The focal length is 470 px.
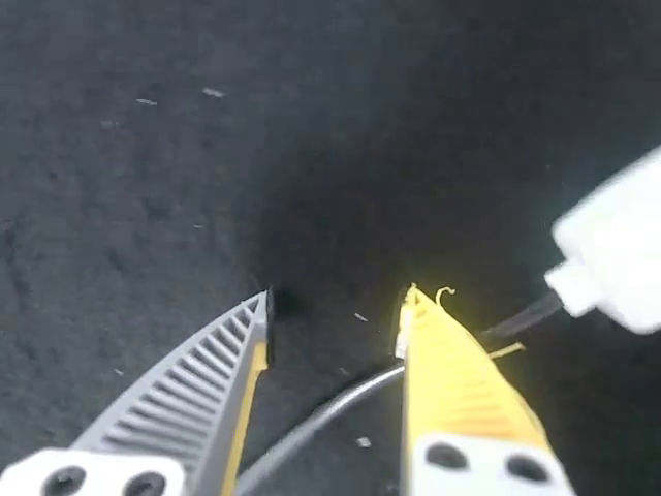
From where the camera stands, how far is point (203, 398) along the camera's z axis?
0.290 feet

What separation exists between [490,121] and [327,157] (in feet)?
0.142

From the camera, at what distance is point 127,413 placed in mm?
83

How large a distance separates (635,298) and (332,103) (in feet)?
0.282

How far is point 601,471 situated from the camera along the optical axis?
151 mm

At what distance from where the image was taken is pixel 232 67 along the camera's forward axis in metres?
0.124

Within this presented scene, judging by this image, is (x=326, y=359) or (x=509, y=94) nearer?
(x=509, y=94)

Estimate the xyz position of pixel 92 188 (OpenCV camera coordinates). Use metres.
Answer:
(-0.064, -0.015, 0.135)

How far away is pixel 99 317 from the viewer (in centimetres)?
14.4

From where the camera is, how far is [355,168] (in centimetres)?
12.8

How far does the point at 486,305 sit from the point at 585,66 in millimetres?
68

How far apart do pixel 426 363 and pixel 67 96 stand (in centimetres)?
11.6

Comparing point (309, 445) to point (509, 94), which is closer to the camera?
point (509, 94)

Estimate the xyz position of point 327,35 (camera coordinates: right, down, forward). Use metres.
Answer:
(0.002, -0.052, 0.120)

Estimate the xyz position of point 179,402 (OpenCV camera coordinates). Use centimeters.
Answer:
(-2.6, 3.0, 8.7)

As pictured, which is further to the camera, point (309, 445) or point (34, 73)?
point (309, 445)

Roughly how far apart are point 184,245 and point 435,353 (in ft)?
0.254

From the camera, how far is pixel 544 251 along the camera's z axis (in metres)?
0.132

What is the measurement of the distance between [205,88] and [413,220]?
0.220 feet

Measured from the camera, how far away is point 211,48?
123 millimetres

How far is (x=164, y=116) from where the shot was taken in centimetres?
12.8
